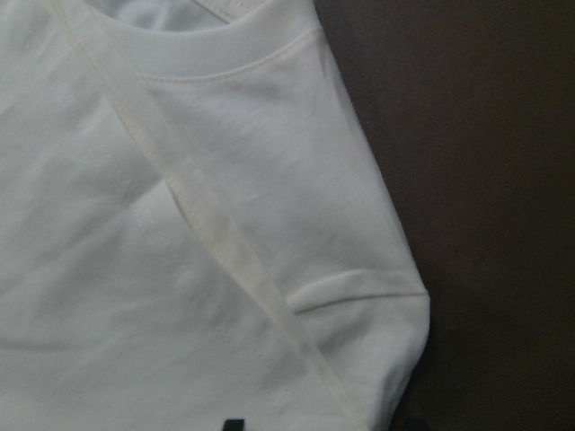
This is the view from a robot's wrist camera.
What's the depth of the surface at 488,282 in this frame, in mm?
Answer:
About 161 millimetres.
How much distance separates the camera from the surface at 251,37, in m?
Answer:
Around 0.176 metres.
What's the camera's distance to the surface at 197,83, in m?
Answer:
That's 0.178 metres.
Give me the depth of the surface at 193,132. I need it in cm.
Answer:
Somewhere near 17.6 centimetres.
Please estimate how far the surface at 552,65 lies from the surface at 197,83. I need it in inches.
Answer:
It comes to 5.8 inches.
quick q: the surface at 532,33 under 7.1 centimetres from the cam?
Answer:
No.
